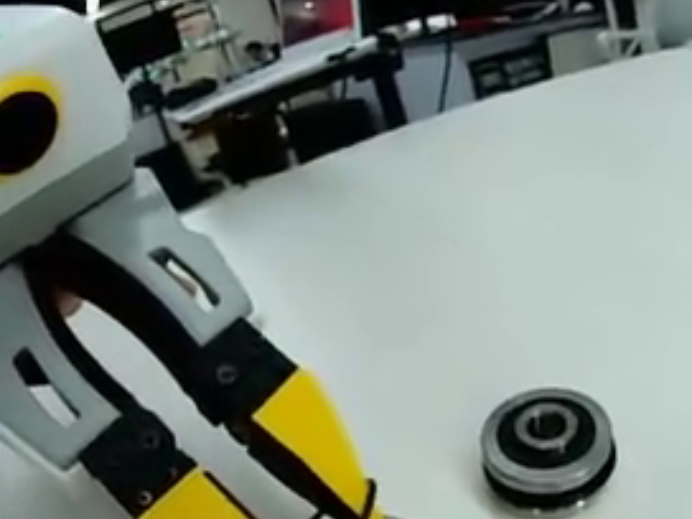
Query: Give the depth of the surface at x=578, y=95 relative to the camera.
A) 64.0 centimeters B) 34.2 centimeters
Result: A) 64.0 centimeters
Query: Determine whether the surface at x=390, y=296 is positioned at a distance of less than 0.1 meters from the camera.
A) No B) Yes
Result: A) No
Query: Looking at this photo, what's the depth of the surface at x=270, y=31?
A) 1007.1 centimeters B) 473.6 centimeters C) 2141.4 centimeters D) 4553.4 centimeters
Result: B) 473.6 centimeters
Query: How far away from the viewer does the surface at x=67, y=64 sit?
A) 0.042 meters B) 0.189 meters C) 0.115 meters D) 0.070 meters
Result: C) 0.115 meters
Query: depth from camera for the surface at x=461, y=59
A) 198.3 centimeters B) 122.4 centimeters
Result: A) 198.3 centimeters
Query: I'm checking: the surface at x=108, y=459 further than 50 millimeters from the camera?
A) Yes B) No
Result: A) Yes
